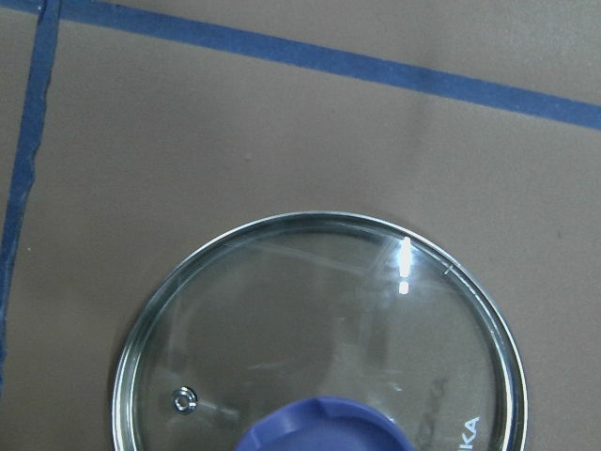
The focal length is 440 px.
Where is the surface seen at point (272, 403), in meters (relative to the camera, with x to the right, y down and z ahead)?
(-0.012, 0.078, 0.193)

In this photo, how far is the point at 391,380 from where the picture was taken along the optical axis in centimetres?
19.3

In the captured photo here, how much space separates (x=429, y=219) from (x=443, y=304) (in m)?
0.038

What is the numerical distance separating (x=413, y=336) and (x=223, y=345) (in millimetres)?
83

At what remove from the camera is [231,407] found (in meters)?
0.193

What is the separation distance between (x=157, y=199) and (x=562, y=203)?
175mm

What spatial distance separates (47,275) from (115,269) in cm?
3.0

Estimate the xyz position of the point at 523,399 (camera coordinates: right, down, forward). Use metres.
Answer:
(0.098, 0.076, 0.193)

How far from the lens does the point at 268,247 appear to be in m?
0.189

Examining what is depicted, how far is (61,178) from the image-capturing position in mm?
187

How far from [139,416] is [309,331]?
0.083 metres

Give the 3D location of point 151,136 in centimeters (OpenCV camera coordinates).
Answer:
(-6.4, -3.9, 18.6)

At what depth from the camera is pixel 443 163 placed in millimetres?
187

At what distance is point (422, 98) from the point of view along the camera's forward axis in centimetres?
18.5

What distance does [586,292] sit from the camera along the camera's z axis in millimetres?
191

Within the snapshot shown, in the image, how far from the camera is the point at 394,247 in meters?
0.189

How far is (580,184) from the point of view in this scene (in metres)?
0.188

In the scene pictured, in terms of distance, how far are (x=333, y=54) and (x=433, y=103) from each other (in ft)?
0.154
